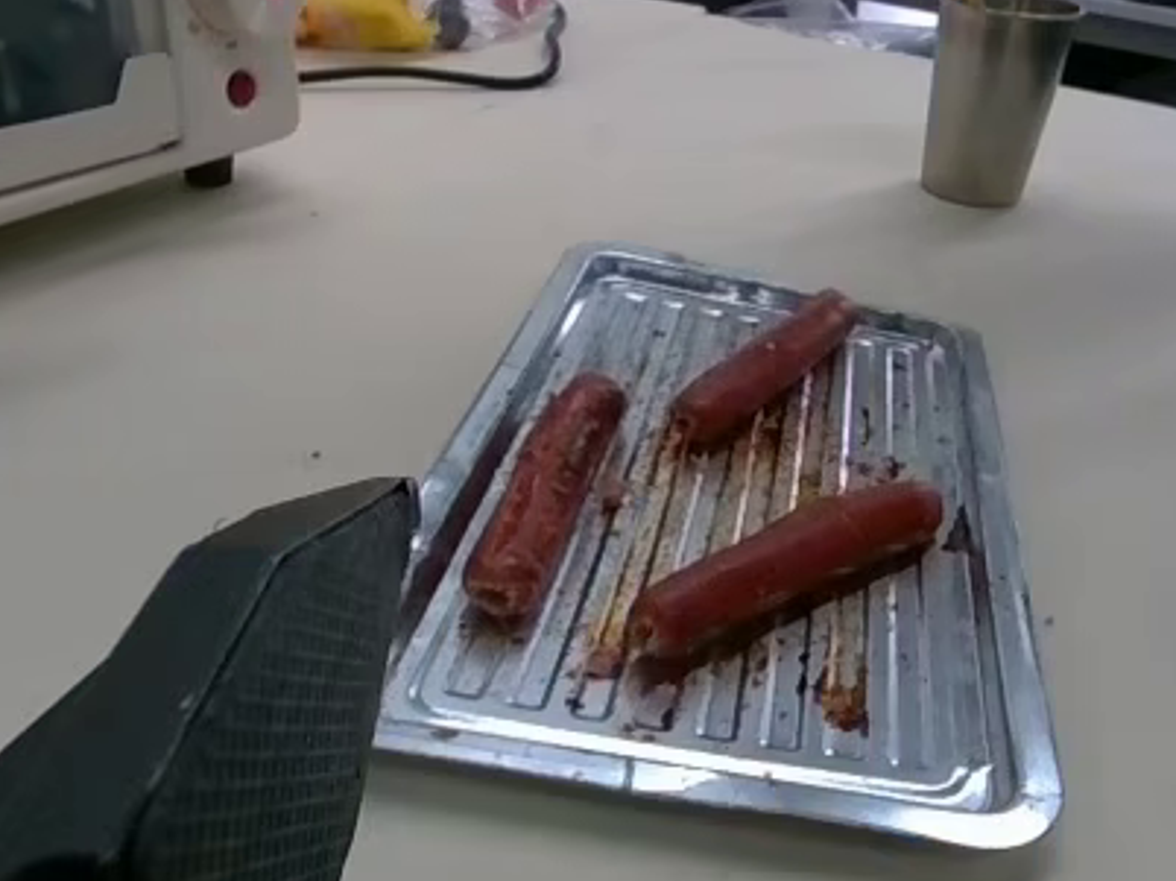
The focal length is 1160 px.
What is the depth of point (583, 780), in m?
0.206
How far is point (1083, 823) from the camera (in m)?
0.217
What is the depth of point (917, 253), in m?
0.467
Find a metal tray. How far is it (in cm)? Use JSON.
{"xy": [920, 657], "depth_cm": 24.9}
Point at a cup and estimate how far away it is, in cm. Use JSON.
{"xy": [999, 54], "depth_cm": 50.7}
